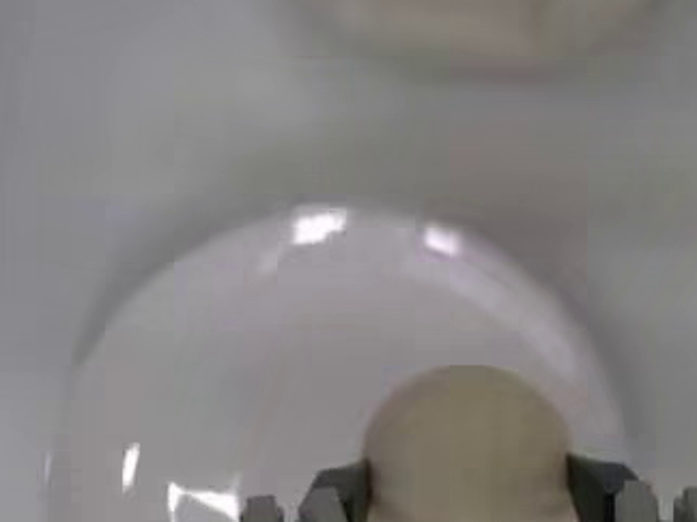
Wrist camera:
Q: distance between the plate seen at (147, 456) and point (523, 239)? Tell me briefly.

Roughly 24.4 cm.

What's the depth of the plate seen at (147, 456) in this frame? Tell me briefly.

It's about 40.0 cm away.

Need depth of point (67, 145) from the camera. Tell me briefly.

That's 44.5 cm.

